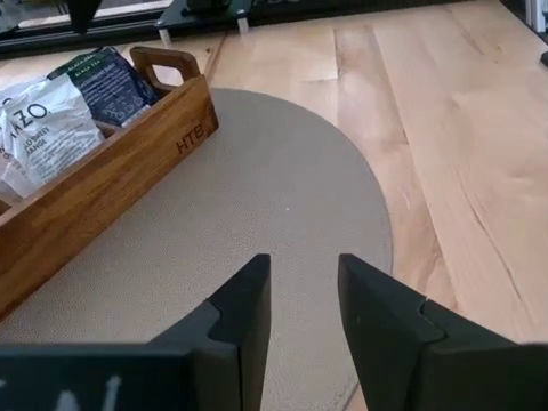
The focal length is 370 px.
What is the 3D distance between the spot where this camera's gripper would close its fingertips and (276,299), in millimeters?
89

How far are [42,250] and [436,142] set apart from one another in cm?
26.6

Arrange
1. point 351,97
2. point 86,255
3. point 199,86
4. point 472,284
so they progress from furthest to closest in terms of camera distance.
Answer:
point 351,97
point 199,86
point 86,255
point 472,284

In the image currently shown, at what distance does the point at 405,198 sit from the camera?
233 mm

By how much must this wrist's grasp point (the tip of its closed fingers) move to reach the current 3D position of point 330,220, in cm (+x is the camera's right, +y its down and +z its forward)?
(2.5, -1.1, 11.8)

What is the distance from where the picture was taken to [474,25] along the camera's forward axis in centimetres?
39.6

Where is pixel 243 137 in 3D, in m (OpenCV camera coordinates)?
(-0.025, -0.055, 0.301)

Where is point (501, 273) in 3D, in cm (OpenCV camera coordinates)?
(11.6, 3.5, 18.7)

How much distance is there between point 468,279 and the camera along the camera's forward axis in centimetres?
18.7

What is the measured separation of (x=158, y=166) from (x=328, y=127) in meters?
0.135

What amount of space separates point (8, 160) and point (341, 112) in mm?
239

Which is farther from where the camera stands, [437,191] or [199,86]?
[199,86]

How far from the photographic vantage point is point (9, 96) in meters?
0.232

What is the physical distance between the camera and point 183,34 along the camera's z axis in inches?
19.18

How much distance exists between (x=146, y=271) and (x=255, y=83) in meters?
0.228

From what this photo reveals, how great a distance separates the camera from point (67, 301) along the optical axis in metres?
0.211

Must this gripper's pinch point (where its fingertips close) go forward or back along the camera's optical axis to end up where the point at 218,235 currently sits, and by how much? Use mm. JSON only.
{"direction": "forward", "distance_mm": 121}

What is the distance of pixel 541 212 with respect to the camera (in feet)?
0.691

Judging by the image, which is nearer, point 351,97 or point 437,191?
point 437,191

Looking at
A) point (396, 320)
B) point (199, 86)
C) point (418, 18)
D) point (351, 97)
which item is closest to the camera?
point (396, 320)

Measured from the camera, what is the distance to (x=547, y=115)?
0.272 m

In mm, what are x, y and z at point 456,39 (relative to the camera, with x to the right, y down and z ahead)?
(188, -171, 380)

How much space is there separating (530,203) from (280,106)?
8.01 inches

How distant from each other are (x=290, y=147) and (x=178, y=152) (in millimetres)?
85

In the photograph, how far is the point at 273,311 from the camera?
190mm

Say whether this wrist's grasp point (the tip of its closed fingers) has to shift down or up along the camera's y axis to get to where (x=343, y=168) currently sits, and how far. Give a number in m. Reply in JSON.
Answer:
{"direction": "up", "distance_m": 0.046}
